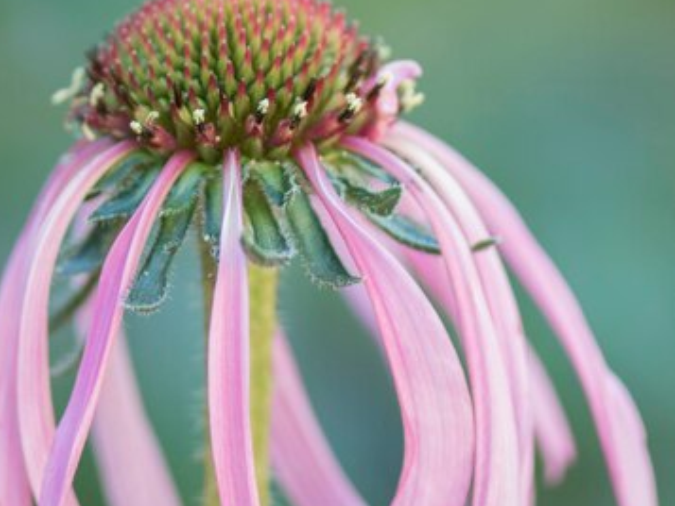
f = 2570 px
lens-to-green sepal at x=159, y=261 distance ... 22 centimeters
